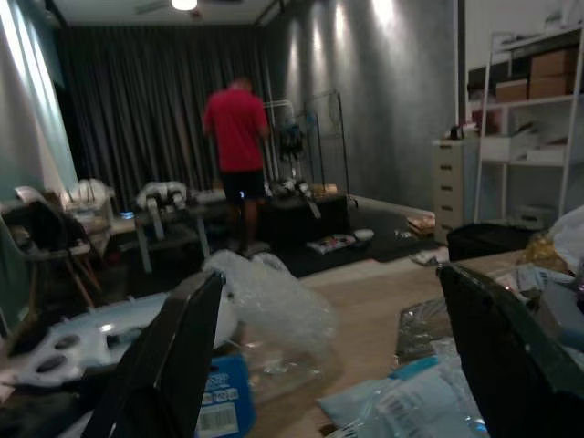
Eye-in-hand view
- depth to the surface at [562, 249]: 18.5 in.
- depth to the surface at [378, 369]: 15.3 in.
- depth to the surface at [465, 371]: 3.8 in.
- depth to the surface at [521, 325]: 2.9 in.
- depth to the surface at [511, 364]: 2.9 in.
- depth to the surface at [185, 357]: 3.1 in.
